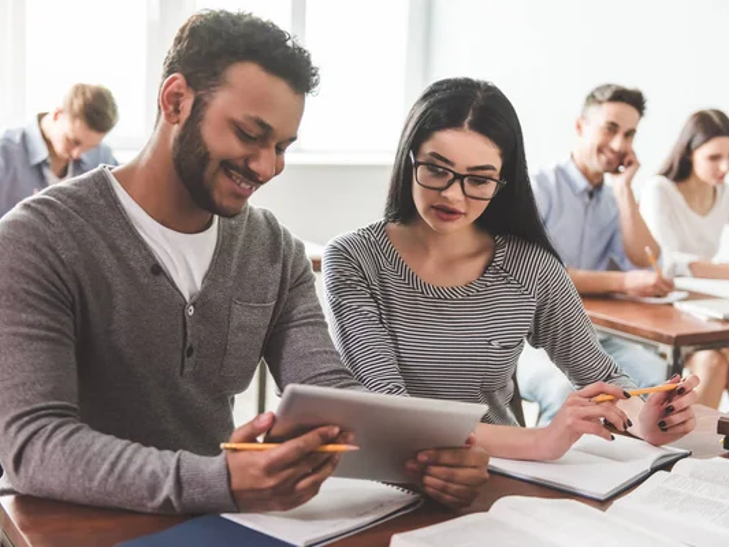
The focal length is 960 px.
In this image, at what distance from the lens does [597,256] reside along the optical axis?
331 centimetres

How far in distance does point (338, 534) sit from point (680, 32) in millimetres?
3590

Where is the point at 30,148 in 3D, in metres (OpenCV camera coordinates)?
(-1.26, -0.47, 3.62)

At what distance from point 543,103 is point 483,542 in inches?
158

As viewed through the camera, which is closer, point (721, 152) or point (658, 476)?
point (658, 476)

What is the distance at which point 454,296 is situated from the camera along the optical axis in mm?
1788

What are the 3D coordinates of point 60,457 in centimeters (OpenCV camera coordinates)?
(-36, 22, 113)

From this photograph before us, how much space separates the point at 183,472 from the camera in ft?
3.62

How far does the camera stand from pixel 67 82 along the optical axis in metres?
4.47

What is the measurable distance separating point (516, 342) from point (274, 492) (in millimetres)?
836

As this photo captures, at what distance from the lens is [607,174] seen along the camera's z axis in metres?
3.65

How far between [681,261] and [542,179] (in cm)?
62

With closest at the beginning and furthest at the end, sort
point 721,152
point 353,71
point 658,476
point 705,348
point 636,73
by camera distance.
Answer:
1. point 658,476
2. point 705,348
3. point 721,152
4. point 636,73
5. point 353,71

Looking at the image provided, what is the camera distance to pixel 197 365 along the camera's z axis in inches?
55.2

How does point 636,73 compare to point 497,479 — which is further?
point 636,73

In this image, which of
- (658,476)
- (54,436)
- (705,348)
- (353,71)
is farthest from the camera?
(353,71)

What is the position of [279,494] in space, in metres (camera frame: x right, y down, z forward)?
(-0.10, 0.25, 1.08)

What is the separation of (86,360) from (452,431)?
1.71 feet

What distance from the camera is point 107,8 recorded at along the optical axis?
4538 mm

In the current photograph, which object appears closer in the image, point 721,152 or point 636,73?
point 721,152

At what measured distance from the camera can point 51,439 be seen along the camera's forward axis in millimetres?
1139

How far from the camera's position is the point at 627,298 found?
9.69ft

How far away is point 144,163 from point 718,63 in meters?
3.24
